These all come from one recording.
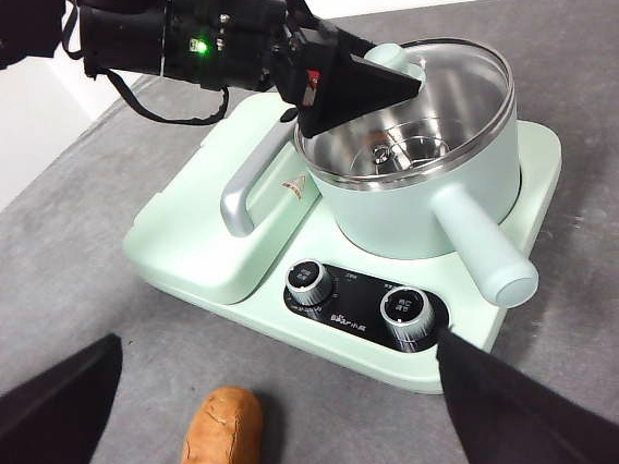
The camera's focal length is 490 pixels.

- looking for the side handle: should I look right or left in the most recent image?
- Right
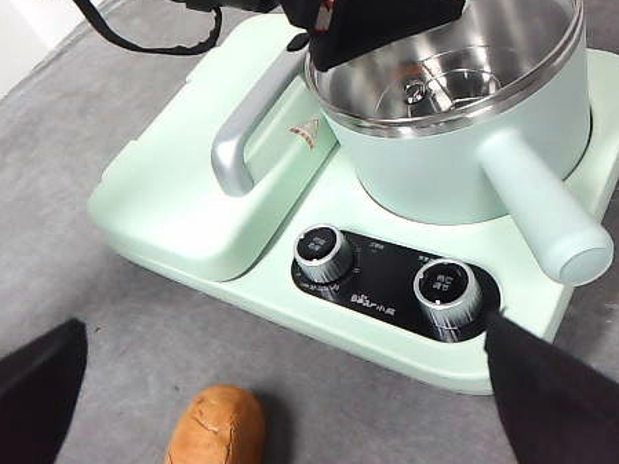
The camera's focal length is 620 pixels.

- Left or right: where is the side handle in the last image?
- Right
